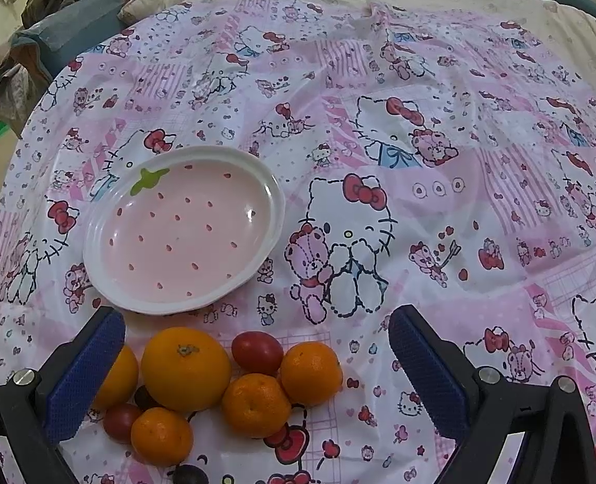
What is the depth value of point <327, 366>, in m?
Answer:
Estimated at 0.190 m.
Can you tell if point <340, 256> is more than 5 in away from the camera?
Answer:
yes
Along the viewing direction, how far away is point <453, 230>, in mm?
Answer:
Approximately 271 mm.
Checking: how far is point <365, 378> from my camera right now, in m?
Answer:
It's about 0.202 m away.
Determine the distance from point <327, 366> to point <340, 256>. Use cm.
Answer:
It comes to 9.7 cm.
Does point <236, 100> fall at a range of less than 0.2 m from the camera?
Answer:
no
